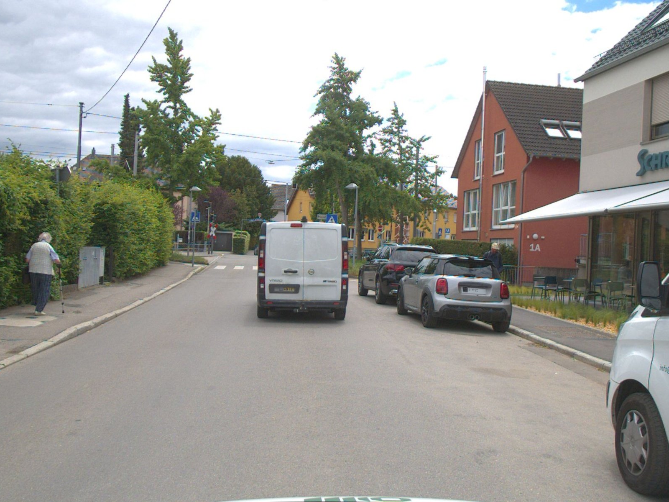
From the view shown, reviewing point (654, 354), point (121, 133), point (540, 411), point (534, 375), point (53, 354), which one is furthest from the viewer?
point (121, 133)

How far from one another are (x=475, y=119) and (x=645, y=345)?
3481 cm

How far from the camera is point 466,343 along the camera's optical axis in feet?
37.2

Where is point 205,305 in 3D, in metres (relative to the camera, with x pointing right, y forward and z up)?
(-3.14, 16.41, -1.27)

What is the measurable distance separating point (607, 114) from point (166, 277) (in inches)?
669

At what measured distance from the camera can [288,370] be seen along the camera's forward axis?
825cm

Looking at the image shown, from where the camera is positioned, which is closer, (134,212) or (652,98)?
(652,98)

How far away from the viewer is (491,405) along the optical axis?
6.81 meters

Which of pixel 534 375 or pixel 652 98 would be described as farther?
pixel 652 98

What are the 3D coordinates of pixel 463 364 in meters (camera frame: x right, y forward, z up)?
(1.73, 9.13, -1.46)

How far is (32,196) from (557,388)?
1011 centimetres

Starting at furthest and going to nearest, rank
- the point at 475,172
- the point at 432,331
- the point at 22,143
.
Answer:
the point at 475,172, the point at 22,143, the point at 432,331

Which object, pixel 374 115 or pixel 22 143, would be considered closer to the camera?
pixel 22 143

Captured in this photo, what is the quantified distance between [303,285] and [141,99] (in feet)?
115

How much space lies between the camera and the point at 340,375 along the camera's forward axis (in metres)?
8.07

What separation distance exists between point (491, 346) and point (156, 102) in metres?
37.9

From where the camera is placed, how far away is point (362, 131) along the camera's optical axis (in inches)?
1694

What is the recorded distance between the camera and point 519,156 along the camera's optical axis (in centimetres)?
3276

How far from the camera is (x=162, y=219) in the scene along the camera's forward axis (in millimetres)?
29673

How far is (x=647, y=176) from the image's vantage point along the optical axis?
749 inches

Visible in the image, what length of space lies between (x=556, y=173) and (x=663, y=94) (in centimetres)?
1334

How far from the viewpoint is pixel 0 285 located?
12246mm

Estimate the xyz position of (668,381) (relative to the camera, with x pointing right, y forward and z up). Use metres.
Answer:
(2.15, 4.38, -0.80)
